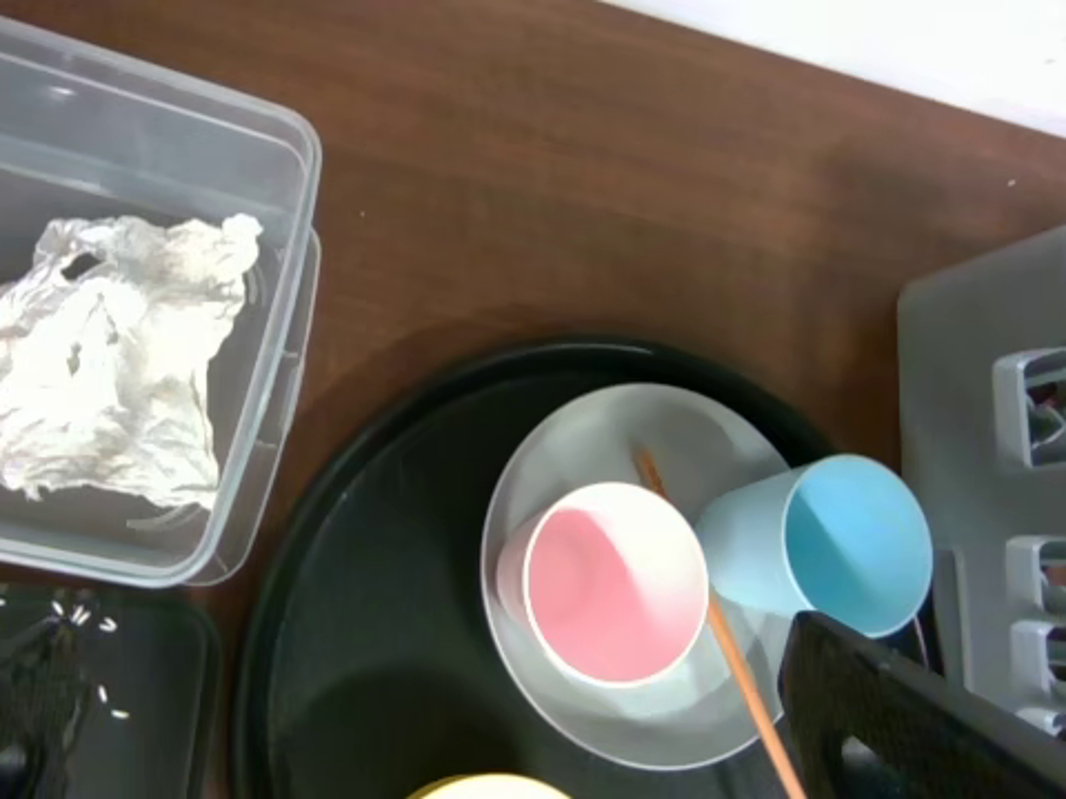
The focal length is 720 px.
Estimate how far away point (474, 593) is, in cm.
35.6
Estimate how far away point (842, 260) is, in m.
0.46
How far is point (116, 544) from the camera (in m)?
0.32
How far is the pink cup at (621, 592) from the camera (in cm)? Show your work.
True size ≈ 7.7 cm
Edges: (544, 511), (683, 658)
Size in pixels = √((683 - 544)² + (658 - 511)²) = 202 px
Distance from the camera = focal length · true size / size in pixels = 720 · 7.7 / 202 = 27.4 cm
